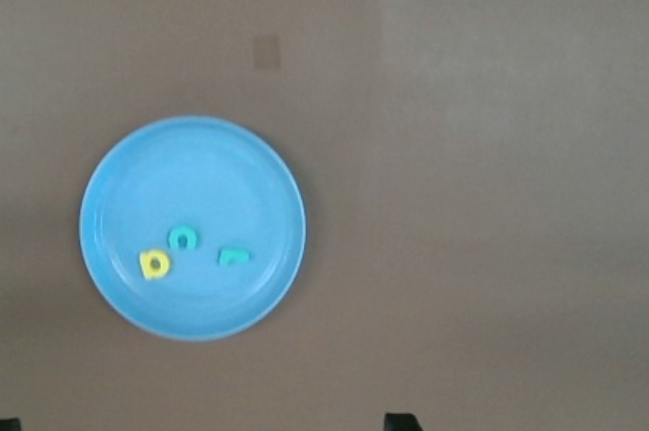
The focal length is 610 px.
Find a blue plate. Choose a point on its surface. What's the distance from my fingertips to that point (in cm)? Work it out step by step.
Where the fingertips would meet: pixel (207, 430), depth ≈ 16.4 cm
Blue plate: pixel (194, 225), depth ≈ 55.6 cm
Ahead = object depth - fingertip depth = 55.6 - 16.4 = 39.2 cm
Right of the fingertips ≈ -3.6 cm
Down from the fingertips ≈ -3.9 cm
Distance = sqrt(ahead^2 + right^2 + down^2) = sqrt(39.2^2 + (-3.6)^2 + (-3.9)^2) = 39.6 cm
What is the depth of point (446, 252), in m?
0.562
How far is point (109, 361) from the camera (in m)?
0.574
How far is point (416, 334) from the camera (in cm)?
57.1
